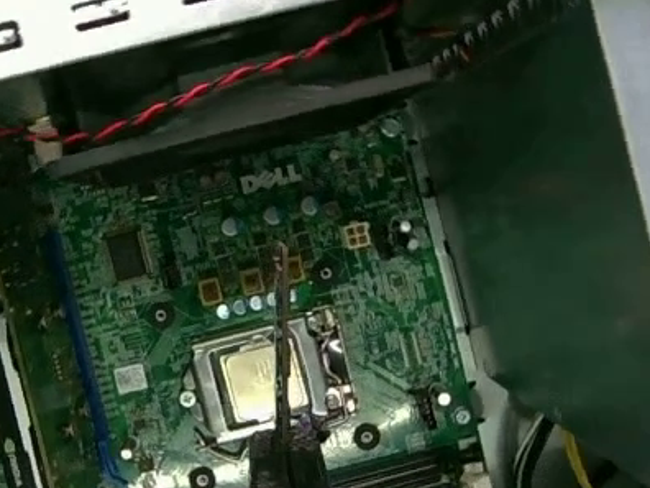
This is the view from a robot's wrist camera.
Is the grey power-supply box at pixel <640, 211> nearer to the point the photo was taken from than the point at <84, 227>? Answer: Yep.
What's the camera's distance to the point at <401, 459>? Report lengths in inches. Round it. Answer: 12in.
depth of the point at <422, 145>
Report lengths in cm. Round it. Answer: 30cm.
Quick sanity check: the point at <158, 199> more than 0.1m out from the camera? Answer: Yep.
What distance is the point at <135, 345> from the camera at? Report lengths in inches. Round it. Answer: 11in.
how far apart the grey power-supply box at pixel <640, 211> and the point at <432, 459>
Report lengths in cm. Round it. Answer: 18cm.
